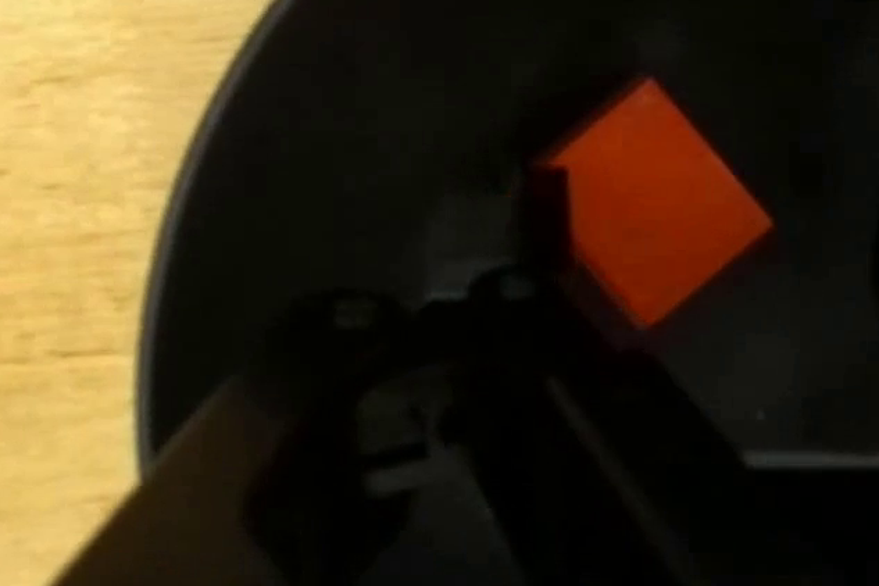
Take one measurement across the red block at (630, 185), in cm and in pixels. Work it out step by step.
Physical span ≈ 3.3 cm
Edge pixels: (582, 128), (709, 280)
Apparent span = √((709 − 582)² + (280 − 128)²) = 198 px
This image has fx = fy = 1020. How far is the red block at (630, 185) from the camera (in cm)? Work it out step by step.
Depth = focal length × physical span / apparent span = 1020 × 3.3 / 198 = 17.0 cm
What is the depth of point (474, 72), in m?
0.165
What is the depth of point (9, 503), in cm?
19.3
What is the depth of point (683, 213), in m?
0.167
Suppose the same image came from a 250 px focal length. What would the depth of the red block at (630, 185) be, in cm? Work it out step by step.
Depth = focal length × physical span / apparent span = 250 × 3.3 / 198 = 4.2 cm
